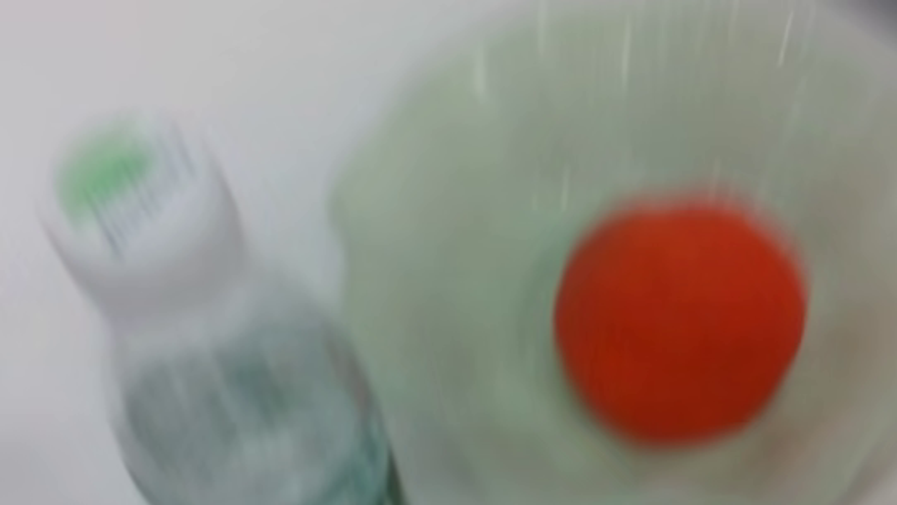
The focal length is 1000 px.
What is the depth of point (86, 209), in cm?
17.7
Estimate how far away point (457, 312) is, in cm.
37.2
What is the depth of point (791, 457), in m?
0.341
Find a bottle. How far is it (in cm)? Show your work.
Location: (265, 444)
Endpoints: (112, 426), (348, 342)
Size in pixels = sqrt((348 - 112)^2 + (426 - 342)^2) = 251 px
Physical size: about 5.5 cm
Distance from the camera = focal length * physical size / size in pixels = 1000 * 5.5 / 251 = 21.9 cm
